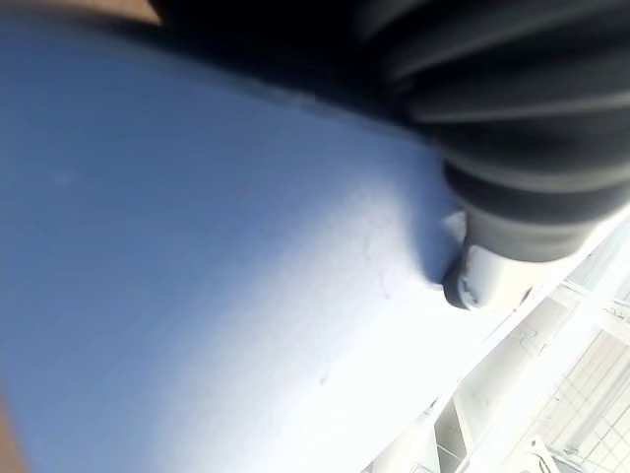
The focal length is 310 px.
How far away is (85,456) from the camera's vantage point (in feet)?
0.181

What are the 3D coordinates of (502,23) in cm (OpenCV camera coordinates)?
(2.6, -3.3, 4.4)

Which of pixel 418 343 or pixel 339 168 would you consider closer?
pixel 339 168

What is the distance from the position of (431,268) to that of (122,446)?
0.080m

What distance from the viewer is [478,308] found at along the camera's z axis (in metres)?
0.089

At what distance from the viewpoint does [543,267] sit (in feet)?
0.245

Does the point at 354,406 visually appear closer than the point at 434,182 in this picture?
No

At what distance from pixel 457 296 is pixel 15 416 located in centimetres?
9.6

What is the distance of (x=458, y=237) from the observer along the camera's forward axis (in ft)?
0.277

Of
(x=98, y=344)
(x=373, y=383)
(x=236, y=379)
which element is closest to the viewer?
(x=98, y=344)

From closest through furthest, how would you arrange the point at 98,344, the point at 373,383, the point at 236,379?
the point at 98,344
the point at 236,379
the point at 373,383

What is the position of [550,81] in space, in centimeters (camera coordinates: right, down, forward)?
(3.4, -2.5, 4.5)

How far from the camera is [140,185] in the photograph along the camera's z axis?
0.039 meters

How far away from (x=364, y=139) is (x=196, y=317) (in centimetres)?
4.2

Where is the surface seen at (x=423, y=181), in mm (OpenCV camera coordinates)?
(22, -16, 66)

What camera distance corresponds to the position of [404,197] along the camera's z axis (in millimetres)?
65

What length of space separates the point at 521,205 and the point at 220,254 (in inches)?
2.25

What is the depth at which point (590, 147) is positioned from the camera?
49 millimetres

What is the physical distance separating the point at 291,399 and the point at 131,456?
0.036 m

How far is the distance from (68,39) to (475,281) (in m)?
0.089

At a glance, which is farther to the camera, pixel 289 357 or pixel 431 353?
pixel 431 353

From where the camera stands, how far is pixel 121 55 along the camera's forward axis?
0.033m

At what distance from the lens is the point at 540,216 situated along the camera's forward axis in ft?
0.197
